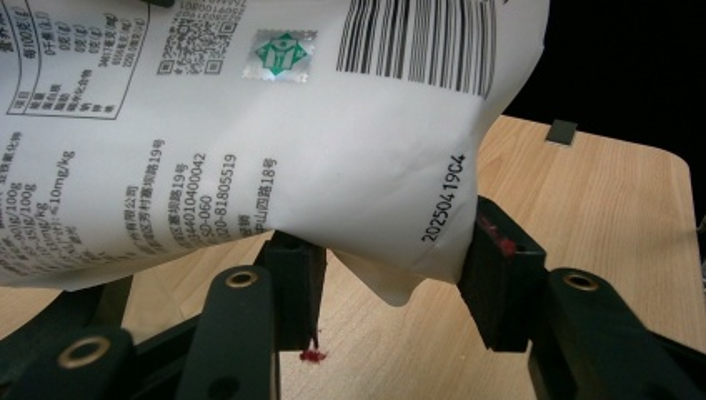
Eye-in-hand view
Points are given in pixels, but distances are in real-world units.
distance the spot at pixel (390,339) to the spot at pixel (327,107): 13.3 cm.
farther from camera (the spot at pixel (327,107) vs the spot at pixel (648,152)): The spot at pixel (648,152).
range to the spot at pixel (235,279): 7.1 cm.
